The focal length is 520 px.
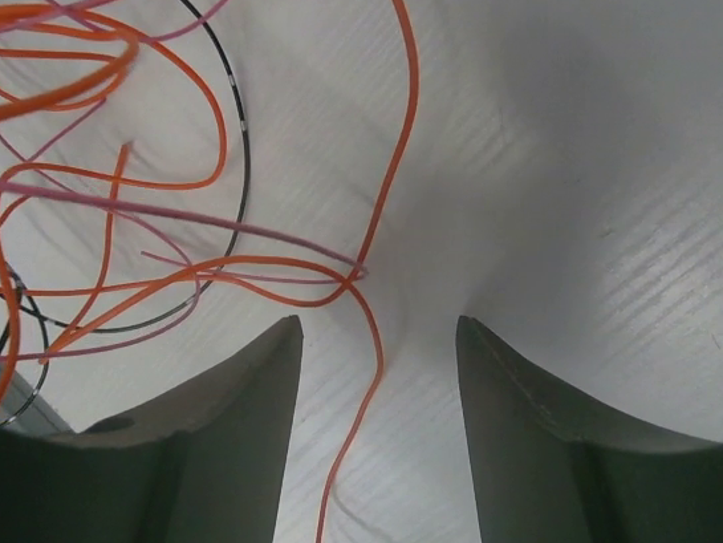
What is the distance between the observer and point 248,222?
16.4 centimetres

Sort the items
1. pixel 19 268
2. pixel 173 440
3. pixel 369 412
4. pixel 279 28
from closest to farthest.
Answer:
1. pixel 173 440
2. pixel 279 28
3. pixel 369 412
4. pixel 19 268

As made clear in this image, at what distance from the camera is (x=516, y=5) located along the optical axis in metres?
0.126

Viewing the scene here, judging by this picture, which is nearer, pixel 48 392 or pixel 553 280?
pixel 553 280

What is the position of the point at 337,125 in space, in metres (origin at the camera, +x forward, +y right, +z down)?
(0.147, -0.007, -0.042)

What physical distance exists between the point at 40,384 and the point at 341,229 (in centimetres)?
15.5

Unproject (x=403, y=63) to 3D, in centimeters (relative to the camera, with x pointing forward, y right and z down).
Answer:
(13.7, 1.1, -5.6)

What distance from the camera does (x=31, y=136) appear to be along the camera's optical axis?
7.14 inches

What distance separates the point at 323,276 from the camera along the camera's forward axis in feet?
0.527

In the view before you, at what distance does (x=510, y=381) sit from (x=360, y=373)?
76 mm

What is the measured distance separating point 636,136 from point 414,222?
61 millimetres

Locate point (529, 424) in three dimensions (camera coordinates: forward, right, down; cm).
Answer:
(8.0, 2.7, 2.4)

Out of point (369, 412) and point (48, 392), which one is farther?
point (48, 392)

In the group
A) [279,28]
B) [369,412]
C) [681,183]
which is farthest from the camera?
[369,412]

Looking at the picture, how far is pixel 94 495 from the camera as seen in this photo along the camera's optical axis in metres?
0.049

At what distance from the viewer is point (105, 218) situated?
18.1 cm

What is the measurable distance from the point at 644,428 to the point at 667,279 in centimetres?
7.1

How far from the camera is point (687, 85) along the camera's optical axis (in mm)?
118

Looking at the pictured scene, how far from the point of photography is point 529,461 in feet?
0.262

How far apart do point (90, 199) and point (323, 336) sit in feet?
0.306

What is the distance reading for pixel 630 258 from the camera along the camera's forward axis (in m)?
0.131

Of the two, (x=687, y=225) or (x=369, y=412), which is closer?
(x=687, y=225)

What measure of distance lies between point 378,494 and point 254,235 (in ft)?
0.319
